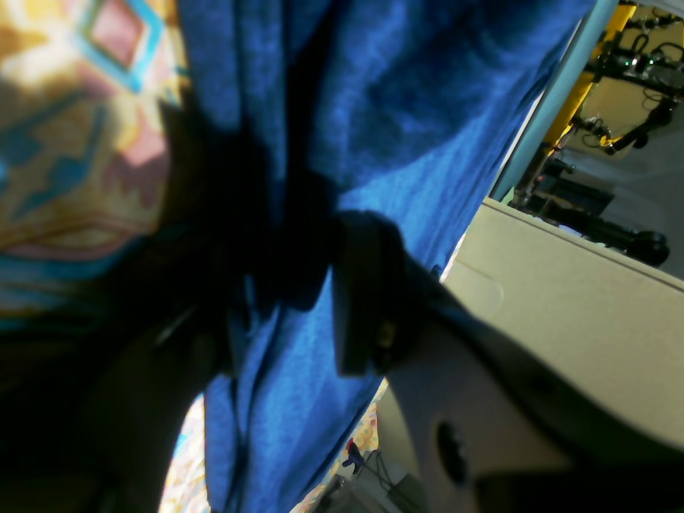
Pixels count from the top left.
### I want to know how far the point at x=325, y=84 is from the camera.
0.101 m or so.

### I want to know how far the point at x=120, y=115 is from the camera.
0.069 m or so.

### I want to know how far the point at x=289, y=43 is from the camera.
0.091 m or so.

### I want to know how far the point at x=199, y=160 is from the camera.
0.089 m or so.

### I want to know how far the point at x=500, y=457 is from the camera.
0.065 m or so.

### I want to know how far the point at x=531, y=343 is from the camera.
0.619 m or so.

